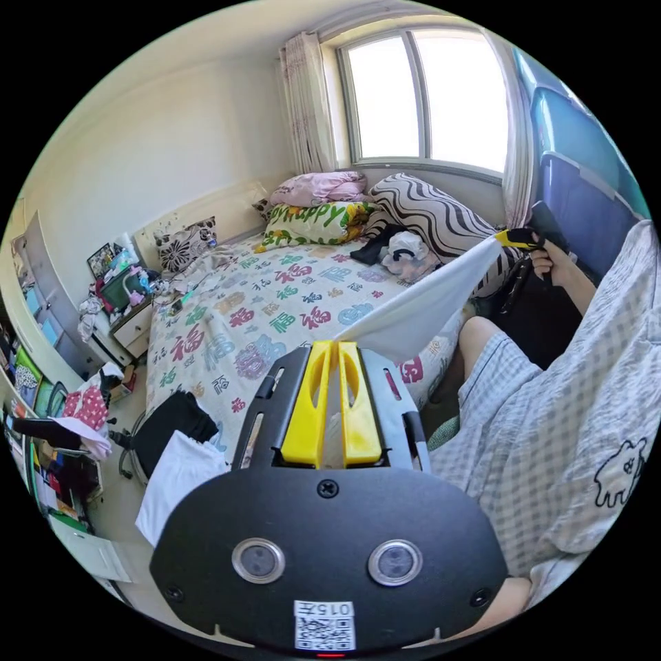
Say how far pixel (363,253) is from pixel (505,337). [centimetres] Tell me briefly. Estimated: 103.7 centimeters.
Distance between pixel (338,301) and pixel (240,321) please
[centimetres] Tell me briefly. That's roughly 53.5 centimeters.
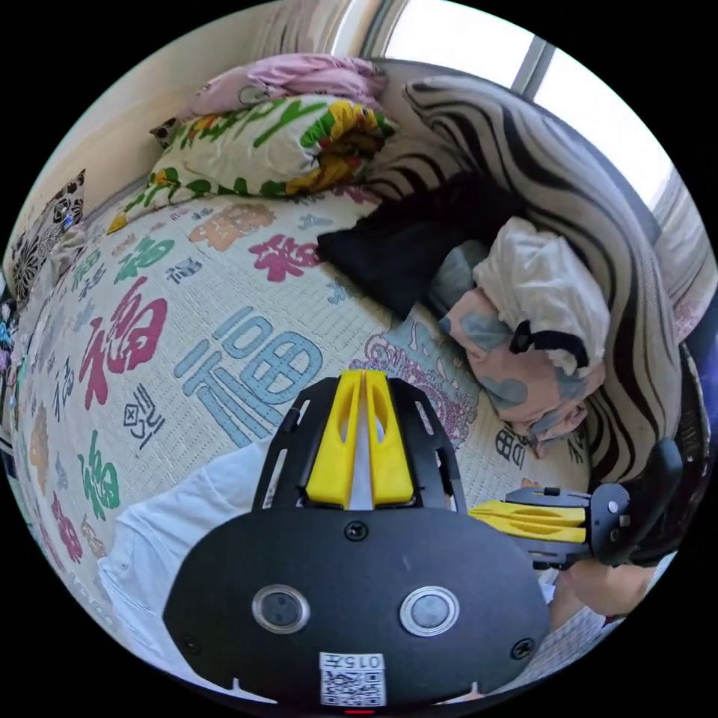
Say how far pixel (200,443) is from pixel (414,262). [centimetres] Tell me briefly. Estimated: 40.6 centimeters.
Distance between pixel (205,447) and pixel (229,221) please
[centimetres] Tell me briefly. That's roughly 52.1 centimeters.
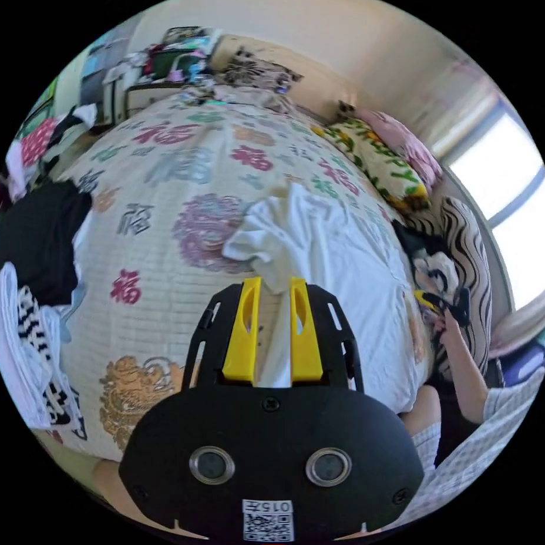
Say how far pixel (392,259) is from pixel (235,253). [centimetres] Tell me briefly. Estimated: 65.3 centimeters.
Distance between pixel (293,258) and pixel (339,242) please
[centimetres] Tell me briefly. That's roughly 18.7 centimeters.
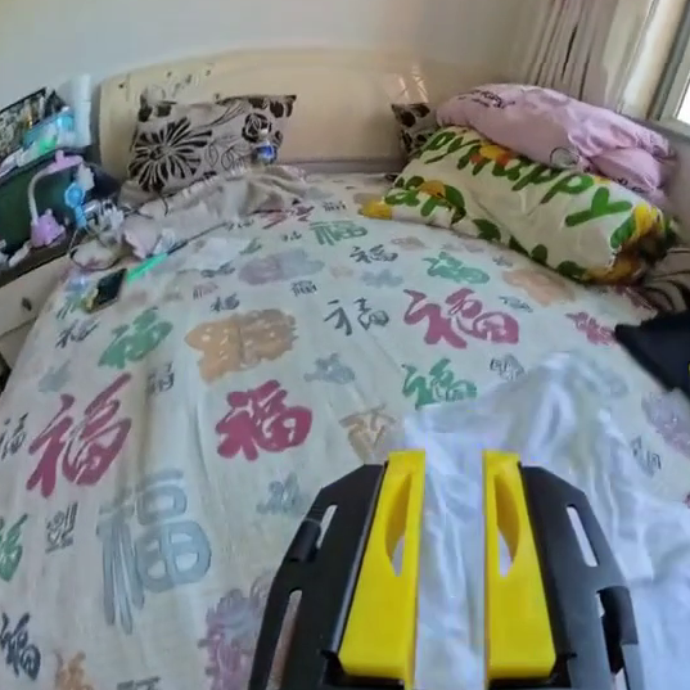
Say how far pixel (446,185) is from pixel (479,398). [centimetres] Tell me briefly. Estimated: 107.8 centimeters.
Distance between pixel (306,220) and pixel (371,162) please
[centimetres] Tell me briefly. That's roughly 96.5 centimeters.
